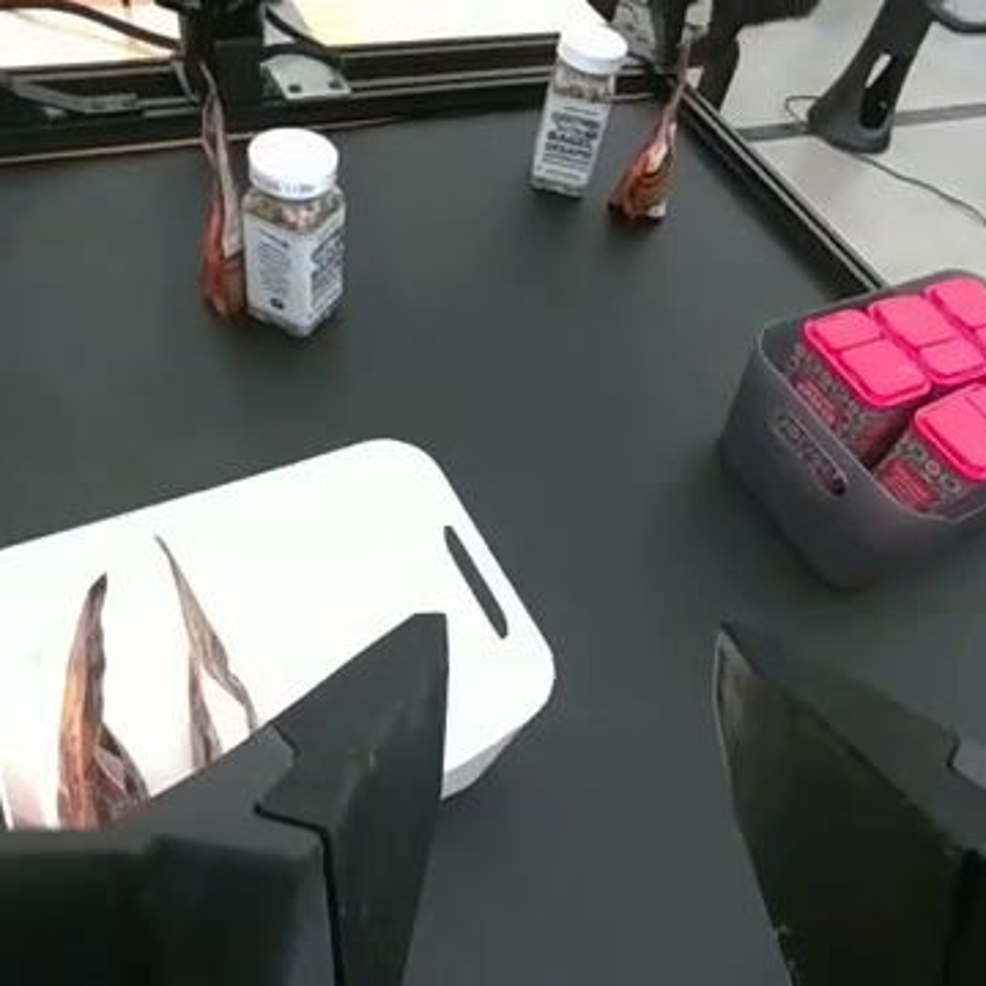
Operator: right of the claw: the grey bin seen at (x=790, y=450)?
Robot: Yes
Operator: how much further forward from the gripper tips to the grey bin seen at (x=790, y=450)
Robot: 35.1 cm
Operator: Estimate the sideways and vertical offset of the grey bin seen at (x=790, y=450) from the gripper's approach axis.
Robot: 13.9 cm to the right; 8.6 cm down
